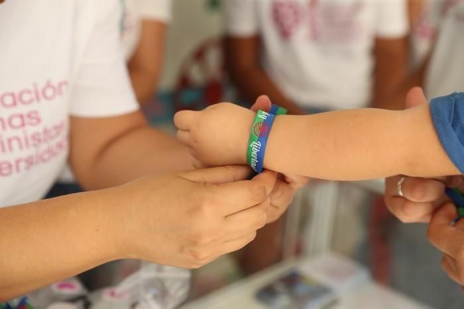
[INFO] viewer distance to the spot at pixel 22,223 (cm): 57.5
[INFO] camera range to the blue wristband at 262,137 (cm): 61.5
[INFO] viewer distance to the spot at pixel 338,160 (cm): 60.5
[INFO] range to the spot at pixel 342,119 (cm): 60.7
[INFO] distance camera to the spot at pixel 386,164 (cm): 59.9
